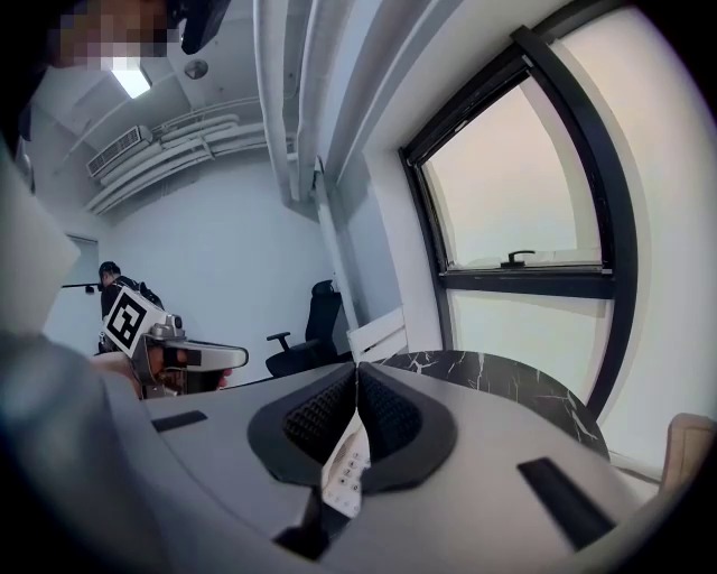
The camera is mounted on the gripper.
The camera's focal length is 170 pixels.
> The spot at [307, 163] and the spot at [208, 306]: which one is nearer to the camera?
the spot at [307, 163]
> The spot at [291, 220] and the spot at [289, 183]: which one is nearer to the camera?
the spot at [289, 183]
> The spot at [422, 274] and the spot at [305, 249]: which one is nearer to the camera?
the spot at [422, 274]
> Estimate the distance between the camera and the spot at [245, 167]. Answer in metres.
~1.60 m
